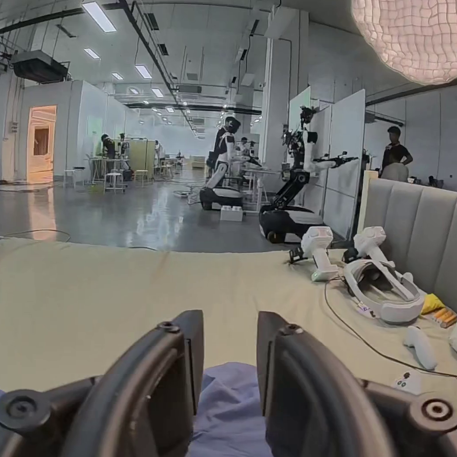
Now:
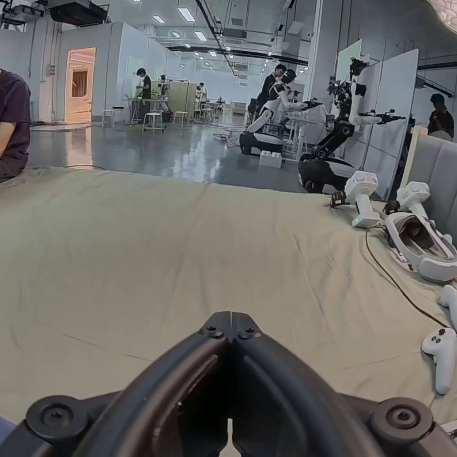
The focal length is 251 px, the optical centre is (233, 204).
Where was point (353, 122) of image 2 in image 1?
[307, 170]
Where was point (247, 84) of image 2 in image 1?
[204, 137]
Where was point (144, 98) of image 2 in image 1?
[104, 157]
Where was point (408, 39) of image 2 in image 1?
[356, 78]
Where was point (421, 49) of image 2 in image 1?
[369, 86]
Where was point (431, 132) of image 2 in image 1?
[384, 167]
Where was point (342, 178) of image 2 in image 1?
[303, 226]
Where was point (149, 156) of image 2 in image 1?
[112, 217]
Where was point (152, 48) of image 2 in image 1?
[112, 106]
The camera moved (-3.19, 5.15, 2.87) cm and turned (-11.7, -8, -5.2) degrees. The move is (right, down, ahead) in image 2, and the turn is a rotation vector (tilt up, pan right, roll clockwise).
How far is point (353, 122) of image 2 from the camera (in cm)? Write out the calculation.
In image 1: (307, 170)
Lens distortion: too large to triangulate
Depth by eye: about 228.0 cm
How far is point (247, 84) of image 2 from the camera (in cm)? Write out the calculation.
In image 1: (204, 137)
Lens distortion: too large to triangulate
Depth by eye: about 631.8 cm
